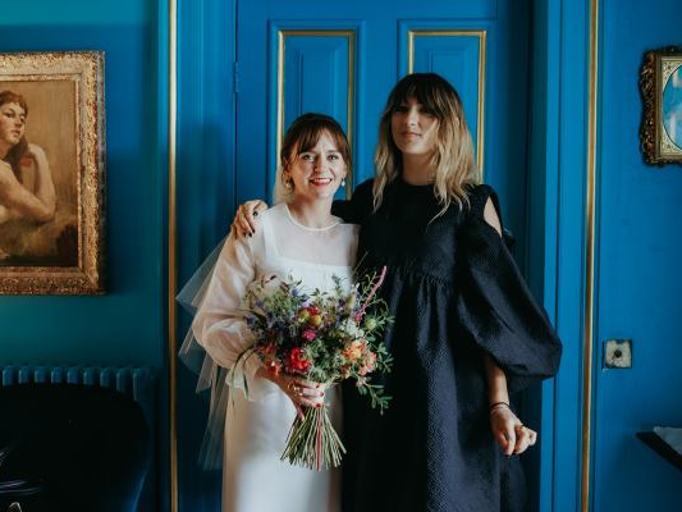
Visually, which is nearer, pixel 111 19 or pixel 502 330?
pixel 502 330

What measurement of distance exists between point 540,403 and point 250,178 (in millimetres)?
1338

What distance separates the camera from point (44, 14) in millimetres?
2078

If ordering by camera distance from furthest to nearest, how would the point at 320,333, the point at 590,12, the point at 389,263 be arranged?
the point at 590,12 → the point at 389,263 → the point at 320,333

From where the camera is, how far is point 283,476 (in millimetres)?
1570

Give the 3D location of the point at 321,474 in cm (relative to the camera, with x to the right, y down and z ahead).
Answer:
(-5, 62, 160)

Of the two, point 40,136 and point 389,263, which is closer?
point 389,263

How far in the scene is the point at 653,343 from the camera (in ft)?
6.44

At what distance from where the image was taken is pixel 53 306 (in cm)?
213

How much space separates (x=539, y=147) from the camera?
1977mm

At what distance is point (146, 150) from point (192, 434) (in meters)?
1.05

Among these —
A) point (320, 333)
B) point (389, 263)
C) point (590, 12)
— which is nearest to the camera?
point (320, 333)

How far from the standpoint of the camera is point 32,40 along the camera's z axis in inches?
82.1

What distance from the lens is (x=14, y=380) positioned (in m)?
2.03

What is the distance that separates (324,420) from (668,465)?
1.35 meters

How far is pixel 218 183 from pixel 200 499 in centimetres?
115

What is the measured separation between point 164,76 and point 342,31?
0.67m

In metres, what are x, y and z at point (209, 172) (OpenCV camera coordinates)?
(-0.48, -0.30, 2.04)

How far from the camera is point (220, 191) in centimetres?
208

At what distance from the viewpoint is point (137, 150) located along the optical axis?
6.80 feet

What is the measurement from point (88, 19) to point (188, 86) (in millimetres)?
466

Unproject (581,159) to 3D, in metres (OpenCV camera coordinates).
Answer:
(0.83, -0.33, 1.92)
